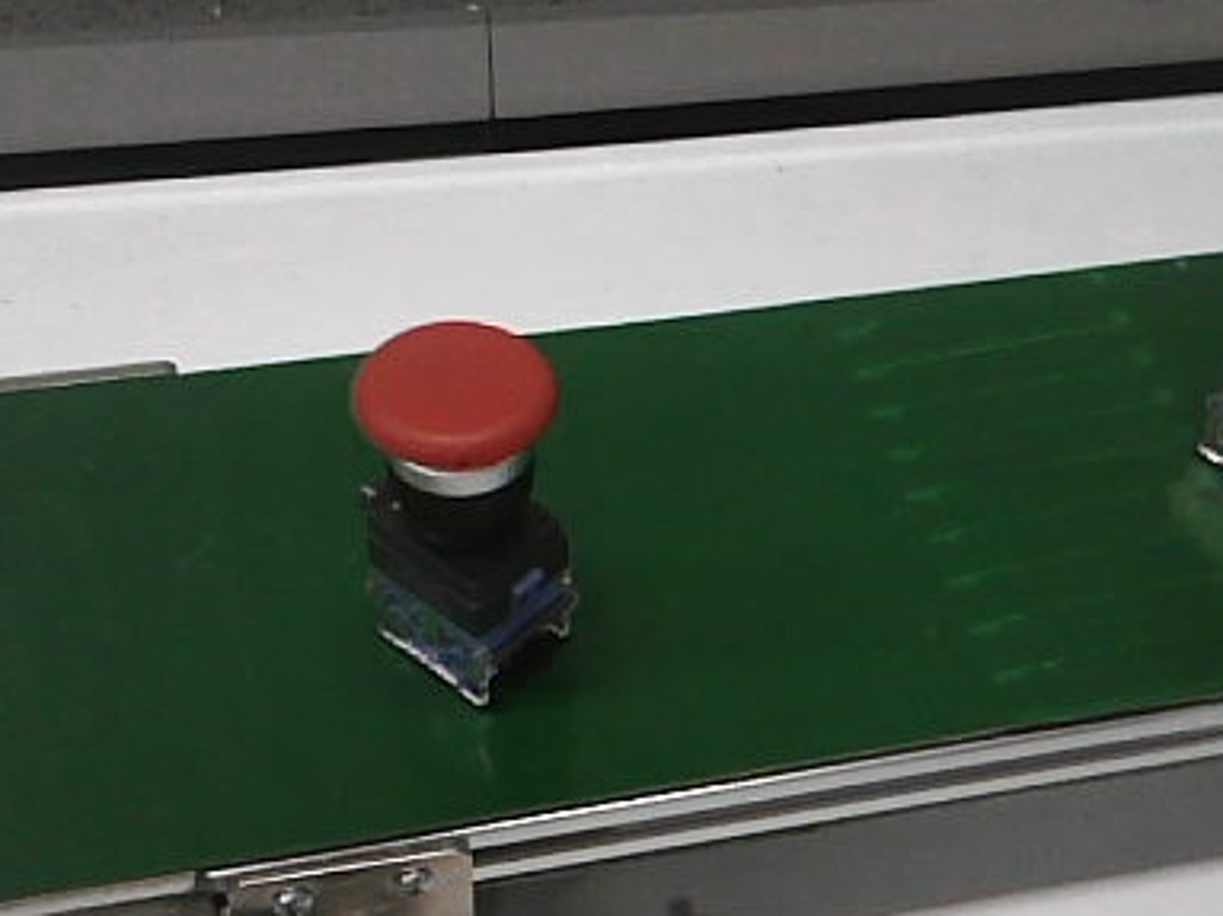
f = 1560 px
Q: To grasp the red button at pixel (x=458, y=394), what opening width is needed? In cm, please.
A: roughly 3.7 cm
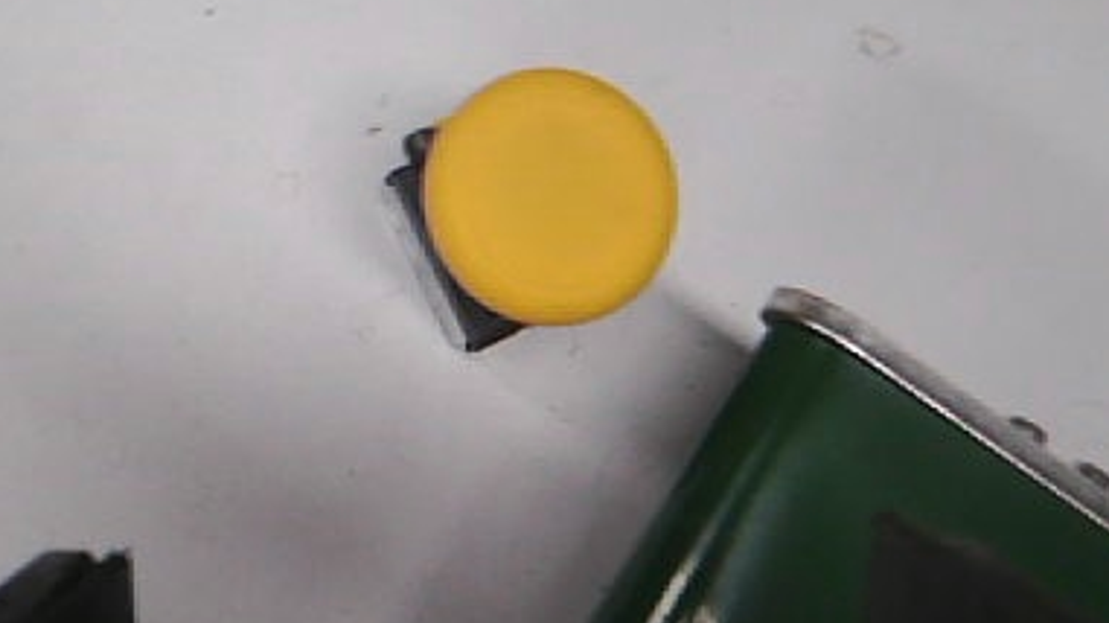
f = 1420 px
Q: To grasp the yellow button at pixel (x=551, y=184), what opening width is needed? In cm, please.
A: roughly 3.8 cm
